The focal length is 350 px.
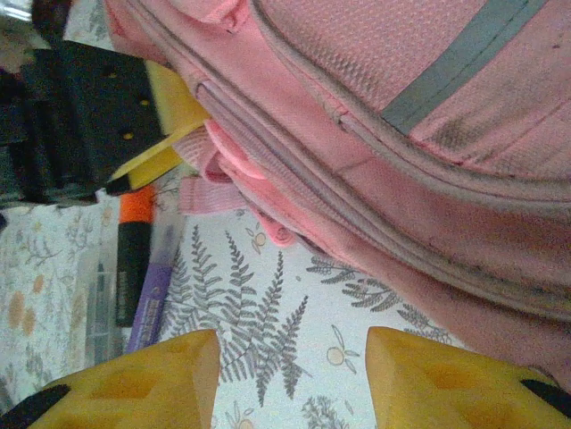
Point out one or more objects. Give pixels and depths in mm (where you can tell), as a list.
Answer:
- worktop [285, 304]: 180 mm
- marker [134, 259]: 244 mm
- pink backpack [375, 134]
- purple pen [147, 308]: 228 mm

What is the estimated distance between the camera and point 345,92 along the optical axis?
11.9 centimetres

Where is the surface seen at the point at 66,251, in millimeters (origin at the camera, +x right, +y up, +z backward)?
(-213, -36, -332)

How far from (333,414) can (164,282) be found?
137mm

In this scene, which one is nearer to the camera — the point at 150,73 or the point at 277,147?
the point at 277,147

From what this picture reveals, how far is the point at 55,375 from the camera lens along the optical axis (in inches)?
11.85

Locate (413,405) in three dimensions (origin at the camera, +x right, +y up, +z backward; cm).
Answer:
(2.2, -3.4, -6.1)

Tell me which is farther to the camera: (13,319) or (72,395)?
(13,319)

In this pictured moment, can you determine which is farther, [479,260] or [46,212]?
[46,212]

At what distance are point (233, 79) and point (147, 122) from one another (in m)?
0.05

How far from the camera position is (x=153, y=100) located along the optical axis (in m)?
0.16

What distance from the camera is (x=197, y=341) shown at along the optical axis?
0.08 meters

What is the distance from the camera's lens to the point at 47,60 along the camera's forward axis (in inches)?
5.63

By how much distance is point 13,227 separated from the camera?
42.5 cm

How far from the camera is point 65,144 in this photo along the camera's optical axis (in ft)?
0.48

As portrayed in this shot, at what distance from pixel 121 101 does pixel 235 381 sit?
15.2cm

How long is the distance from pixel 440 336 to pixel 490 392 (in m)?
0.08

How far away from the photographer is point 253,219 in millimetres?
203
